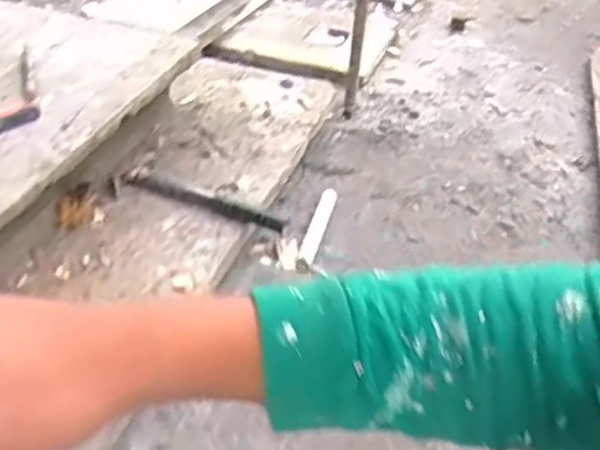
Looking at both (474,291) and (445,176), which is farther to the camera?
(445,176)

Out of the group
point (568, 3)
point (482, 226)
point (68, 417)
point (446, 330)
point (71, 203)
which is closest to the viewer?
point (68, 417)

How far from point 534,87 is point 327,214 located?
868 mm

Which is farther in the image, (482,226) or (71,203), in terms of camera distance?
(482,226)

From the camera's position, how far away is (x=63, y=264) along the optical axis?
44.42 inches

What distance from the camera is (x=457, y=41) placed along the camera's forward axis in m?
2.194

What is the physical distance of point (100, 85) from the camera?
1291mm

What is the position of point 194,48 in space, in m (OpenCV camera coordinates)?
(-0.196, -0.329, 1.437)

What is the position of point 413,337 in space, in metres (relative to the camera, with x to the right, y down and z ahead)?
(0.049, 0.049, 0.333)

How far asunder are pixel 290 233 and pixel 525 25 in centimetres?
133.8

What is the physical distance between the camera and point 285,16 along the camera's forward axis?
2.179m

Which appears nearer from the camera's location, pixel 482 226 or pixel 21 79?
pixel 21 79

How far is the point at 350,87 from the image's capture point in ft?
5.769

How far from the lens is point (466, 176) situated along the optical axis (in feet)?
5.178

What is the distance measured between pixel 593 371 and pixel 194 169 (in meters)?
1.115

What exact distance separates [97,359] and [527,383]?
18.2 centimetres

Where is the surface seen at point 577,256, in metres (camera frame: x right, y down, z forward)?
(0.512, 0.058, 1.406)

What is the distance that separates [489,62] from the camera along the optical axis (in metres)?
2.107

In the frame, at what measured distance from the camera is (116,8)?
6.797ft

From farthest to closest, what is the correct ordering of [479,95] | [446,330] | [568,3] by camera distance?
[568,3] > [479,95] > [446,330]

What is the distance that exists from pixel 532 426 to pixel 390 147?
4.446 ft

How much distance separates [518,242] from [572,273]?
1083 mm

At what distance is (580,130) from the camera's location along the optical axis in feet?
5.830
